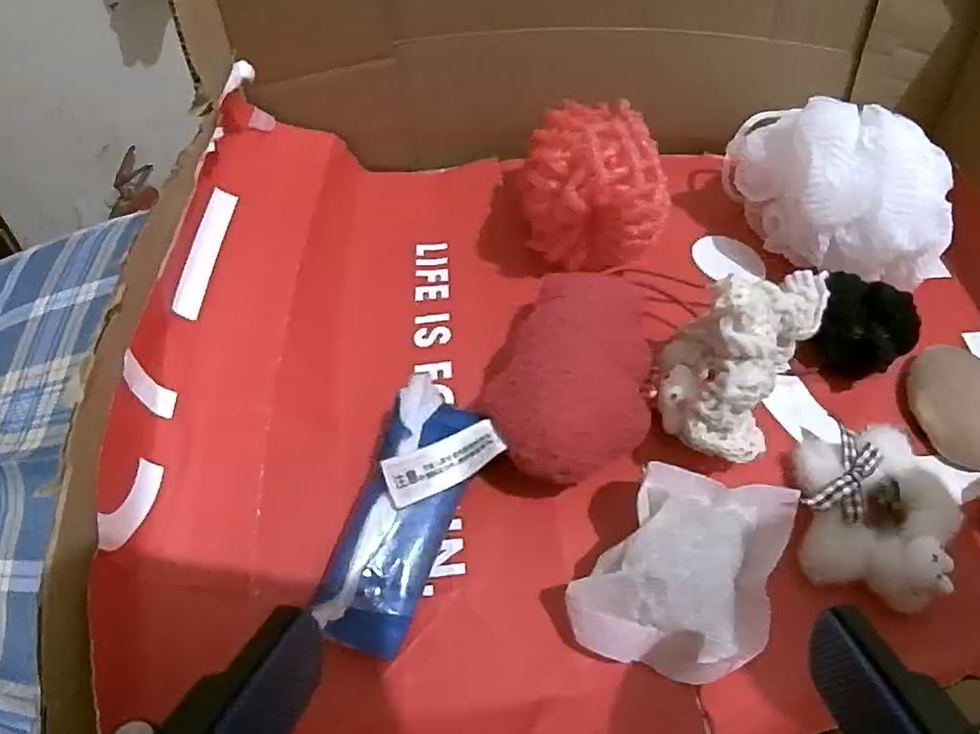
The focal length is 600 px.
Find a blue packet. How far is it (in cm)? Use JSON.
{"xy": [385, 553], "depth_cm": 15.1}
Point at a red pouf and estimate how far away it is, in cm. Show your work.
Pixel: (565, 402)
Endpoints: (509, 347), (649, 412)
Apparent size = √((649 - 509)² + (412 - 347)²) = 154 px
True size ≈ 4.4 cm
Depth = focal length · true size / apparent size = 600 · 4.4 / 154 = 17.1 cm
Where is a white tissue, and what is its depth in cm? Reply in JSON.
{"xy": [680, 602], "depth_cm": 14.6}
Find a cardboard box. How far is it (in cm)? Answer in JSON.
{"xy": [417, 22], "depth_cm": 19.5}
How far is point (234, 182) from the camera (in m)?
0.191
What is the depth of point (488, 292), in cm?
21.8
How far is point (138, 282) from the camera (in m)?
0.138
